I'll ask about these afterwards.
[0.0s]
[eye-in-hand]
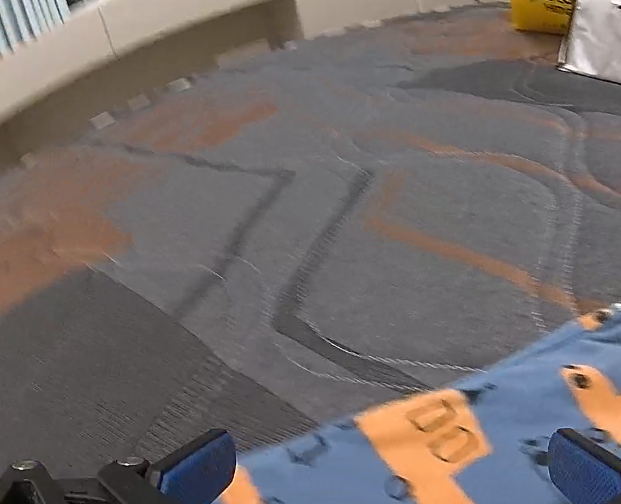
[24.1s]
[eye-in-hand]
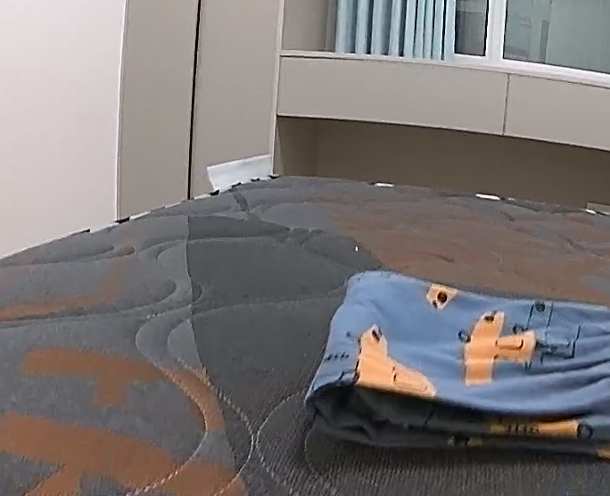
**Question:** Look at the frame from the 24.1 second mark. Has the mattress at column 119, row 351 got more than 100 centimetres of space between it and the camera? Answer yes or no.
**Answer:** No

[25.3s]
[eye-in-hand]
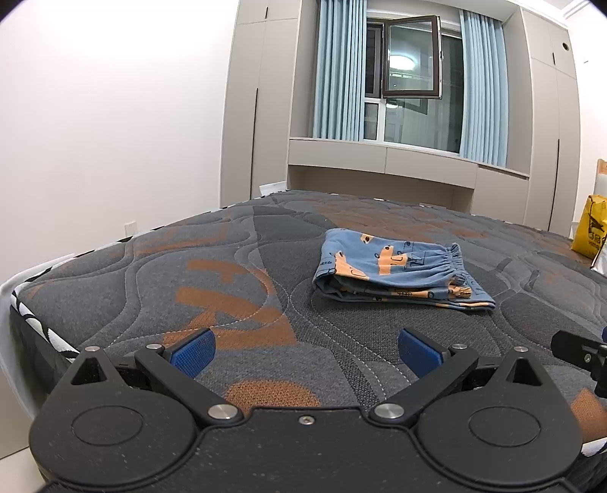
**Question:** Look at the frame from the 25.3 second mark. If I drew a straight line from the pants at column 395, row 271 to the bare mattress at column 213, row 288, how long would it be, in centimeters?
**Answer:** Around 22.2 centimetres, point to point.

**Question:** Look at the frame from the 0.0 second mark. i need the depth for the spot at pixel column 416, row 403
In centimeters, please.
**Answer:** It's 19.5 centimetres away.

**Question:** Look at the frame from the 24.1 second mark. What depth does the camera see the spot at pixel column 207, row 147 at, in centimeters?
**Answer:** The spot at pixel column 207, row 147 sits about 209.0 centimetres away.

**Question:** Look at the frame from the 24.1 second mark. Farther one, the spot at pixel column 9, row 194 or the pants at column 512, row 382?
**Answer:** The spot at pixel column 9, row 194 lies farther out.

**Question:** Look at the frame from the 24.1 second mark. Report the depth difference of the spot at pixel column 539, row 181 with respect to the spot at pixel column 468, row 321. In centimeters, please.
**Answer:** About 175.9 centimetres further away.

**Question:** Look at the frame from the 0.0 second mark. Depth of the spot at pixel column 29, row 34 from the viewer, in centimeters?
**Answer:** About 169.5 centimetres from the camera.

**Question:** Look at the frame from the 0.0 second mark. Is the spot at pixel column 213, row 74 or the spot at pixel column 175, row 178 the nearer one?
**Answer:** I'd say the spot at pixel column 175, row 178.

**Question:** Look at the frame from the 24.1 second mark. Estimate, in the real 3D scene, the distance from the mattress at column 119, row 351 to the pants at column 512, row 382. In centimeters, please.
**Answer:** 24.2 centimetres or so.

